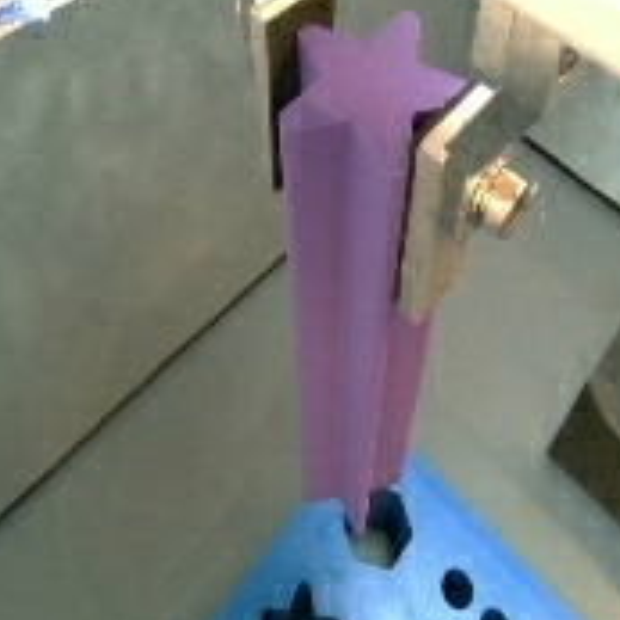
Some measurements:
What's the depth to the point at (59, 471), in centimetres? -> 40.5 cm
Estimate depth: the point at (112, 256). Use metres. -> 0.417 m
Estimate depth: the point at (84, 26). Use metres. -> 0.395 m
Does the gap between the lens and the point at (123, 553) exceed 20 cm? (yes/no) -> yes
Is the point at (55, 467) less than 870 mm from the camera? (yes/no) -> yes
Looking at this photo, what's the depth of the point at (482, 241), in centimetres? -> 52.8 cm
